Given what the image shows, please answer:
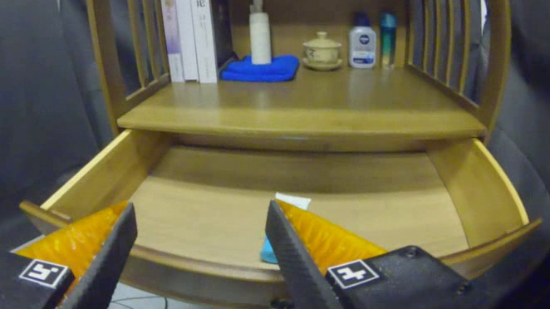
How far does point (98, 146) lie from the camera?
42.24 inches

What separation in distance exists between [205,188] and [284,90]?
0.215 metres

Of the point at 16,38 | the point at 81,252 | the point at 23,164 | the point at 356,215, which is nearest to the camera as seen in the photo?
the point at 81,252

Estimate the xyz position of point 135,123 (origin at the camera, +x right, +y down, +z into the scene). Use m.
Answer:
(-0.183, -0.043, 0.317)

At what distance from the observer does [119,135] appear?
1.031 ft

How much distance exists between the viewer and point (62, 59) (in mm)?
770

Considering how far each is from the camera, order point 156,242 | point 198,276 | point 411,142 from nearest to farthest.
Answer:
point 198,276
point 156,242
point 411,142

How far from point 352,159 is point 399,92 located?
0.497ft

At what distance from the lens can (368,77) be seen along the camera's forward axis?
0.496m

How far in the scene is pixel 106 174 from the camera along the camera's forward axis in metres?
0.284

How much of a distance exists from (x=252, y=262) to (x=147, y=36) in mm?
423

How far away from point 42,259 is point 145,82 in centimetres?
39.7

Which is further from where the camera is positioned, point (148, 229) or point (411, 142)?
point (411, 142)

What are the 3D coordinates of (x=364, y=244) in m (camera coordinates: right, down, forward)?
(0.043, 0.049, 0.112)

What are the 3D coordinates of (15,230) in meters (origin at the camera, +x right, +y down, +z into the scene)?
(-1.024, 0.477, 0.684)

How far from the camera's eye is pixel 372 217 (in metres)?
0.332

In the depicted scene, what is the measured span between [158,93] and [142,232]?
0.269 metres

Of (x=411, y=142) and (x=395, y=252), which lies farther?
(x=411, y=142)

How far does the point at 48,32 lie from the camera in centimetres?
65.9

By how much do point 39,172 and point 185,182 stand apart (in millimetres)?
893

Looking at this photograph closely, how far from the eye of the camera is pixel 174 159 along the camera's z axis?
0.440m

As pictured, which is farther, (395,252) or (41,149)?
(41,149)

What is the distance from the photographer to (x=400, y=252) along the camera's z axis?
93mm
